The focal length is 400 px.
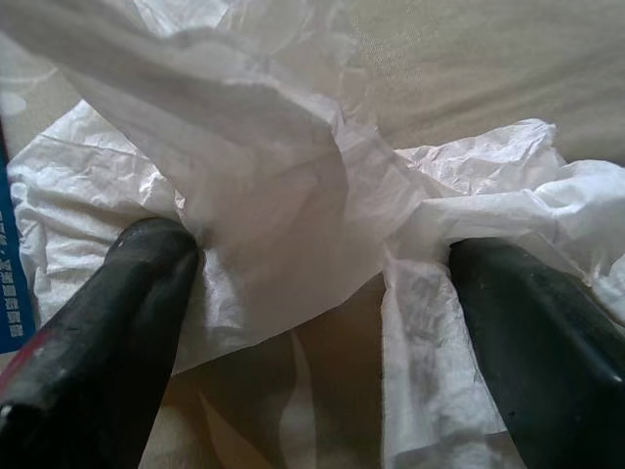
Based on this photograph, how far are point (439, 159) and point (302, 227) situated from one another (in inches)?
1.82

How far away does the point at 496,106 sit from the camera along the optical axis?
12.1cm

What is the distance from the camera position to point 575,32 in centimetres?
12.9

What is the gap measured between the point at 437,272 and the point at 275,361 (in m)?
0.04

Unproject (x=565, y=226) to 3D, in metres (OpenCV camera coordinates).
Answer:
(0.059, -0.001, 0.091)

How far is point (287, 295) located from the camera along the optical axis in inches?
3.57

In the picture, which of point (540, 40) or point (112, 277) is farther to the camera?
point (540, 40)

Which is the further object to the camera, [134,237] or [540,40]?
[540,40]

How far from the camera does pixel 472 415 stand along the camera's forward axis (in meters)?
0.07

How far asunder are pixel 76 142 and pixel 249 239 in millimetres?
53

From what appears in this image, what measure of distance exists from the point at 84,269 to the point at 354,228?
6.5 centimetres

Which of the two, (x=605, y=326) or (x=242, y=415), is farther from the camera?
(x=242, y=415)

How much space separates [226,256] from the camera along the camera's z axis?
0.297 feet

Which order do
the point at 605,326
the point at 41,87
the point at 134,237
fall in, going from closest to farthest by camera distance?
the point at 605,326 < the point at 134,237 < the point at 41,87

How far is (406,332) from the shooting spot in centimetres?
8.0

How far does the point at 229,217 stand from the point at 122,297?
3.3 cm

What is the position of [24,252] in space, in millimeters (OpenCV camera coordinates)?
(-71, 5, 96)

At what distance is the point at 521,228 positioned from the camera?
0.09m

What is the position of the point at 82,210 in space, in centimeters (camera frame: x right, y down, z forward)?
(-5.6, -0.5, 9.6)

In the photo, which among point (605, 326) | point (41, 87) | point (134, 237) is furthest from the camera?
point (41, 87)

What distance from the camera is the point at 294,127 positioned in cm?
8.5

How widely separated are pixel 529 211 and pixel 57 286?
113mm

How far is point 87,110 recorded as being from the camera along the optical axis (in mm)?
101
